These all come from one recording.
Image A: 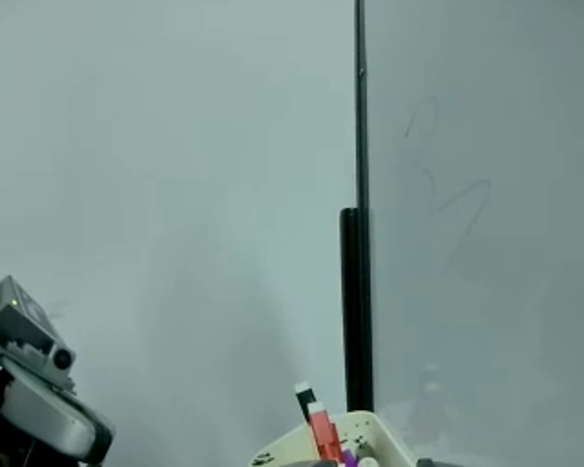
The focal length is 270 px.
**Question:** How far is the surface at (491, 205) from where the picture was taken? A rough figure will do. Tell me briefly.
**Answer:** I'd say 7 cm.

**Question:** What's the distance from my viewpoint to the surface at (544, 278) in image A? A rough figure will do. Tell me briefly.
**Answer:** Approximately 5 cm.

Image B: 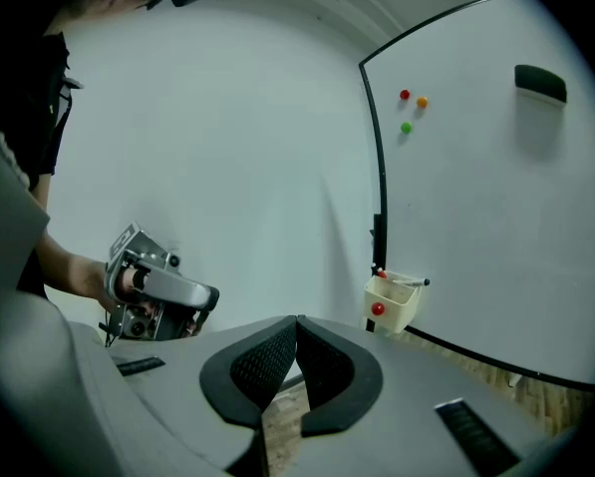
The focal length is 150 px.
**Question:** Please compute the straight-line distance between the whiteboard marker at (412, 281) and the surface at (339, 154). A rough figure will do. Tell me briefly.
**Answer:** roughly 84 cm

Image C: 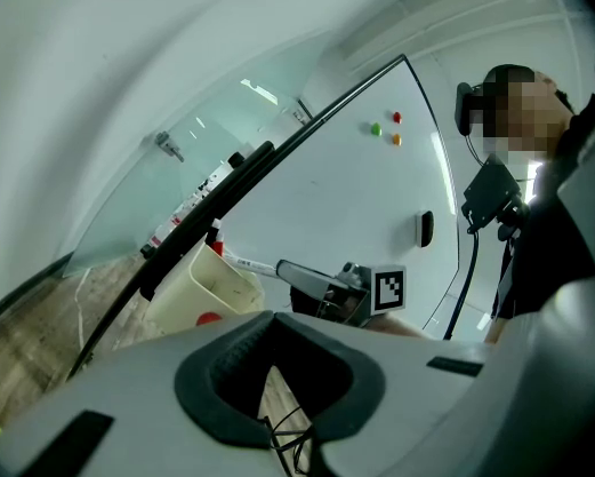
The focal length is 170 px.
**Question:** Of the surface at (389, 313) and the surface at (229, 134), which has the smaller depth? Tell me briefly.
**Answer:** Pretty sure it's the surface at (389, 313).

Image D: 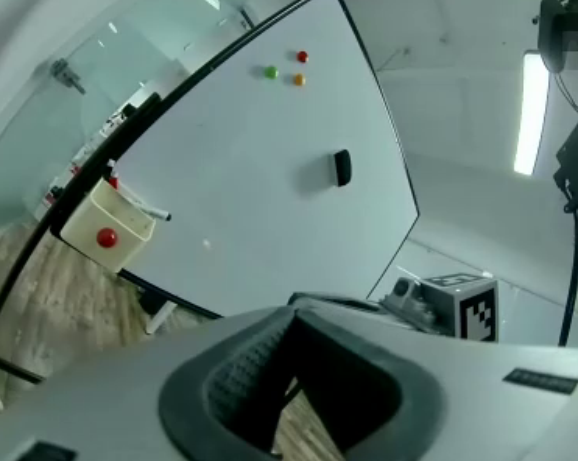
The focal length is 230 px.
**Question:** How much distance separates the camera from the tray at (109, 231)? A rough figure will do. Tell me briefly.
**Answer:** Somewhere near 31 cm.

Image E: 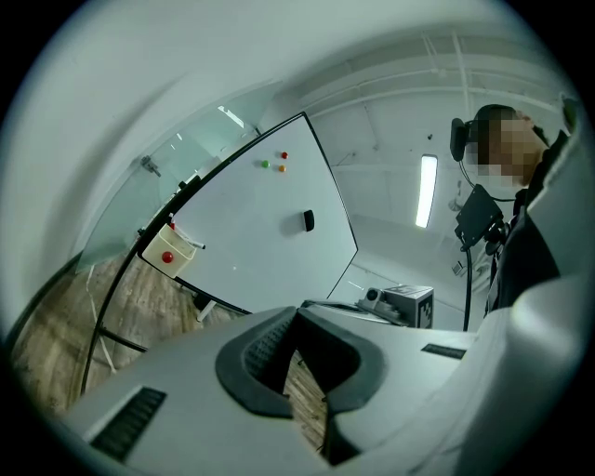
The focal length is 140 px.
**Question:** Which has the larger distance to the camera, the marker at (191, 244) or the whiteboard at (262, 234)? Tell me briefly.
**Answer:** It's the whiteboard.

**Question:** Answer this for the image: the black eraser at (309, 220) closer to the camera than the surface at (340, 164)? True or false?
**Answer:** true

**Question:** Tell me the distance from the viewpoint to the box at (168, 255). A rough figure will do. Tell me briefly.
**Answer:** About 28 cm from the camera.

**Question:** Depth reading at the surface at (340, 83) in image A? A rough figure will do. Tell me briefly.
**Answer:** Depth: 57 cm.

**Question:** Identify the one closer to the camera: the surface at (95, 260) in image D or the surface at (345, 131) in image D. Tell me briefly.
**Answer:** It's the surface at (95, 260) in image D.

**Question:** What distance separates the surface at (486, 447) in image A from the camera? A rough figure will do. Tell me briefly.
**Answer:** About 6 cm from the camera.

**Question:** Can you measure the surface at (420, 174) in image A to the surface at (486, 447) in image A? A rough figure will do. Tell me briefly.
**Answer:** The distance is about 12 cm.

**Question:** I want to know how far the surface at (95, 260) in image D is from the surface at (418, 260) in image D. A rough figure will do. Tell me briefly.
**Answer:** roughly 341 cm

